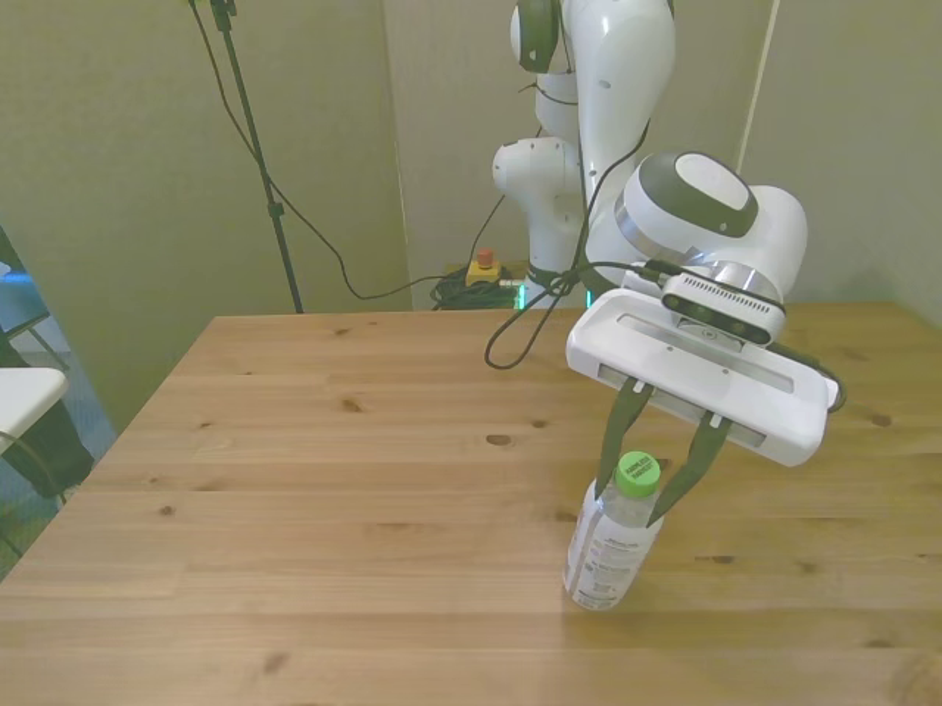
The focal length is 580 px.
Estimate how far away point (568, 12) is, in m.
0.718
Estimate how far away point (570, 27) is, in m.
0.727
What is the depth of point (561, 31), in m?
0.734
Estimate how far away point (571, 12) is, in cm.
71.5
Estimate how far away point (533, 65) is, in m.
0.788
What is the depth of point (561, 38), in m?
0.741
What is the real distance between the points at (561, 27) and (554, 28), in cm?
1.2
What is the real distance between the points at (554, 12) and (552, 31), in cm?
2.1
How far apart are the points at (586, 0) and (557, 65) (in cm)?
14.0
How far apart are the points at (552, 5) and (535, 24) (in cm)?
3.0
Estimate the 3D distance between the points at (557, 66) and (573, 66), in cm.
2.2
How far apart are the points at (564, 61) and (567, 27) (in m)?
0.046
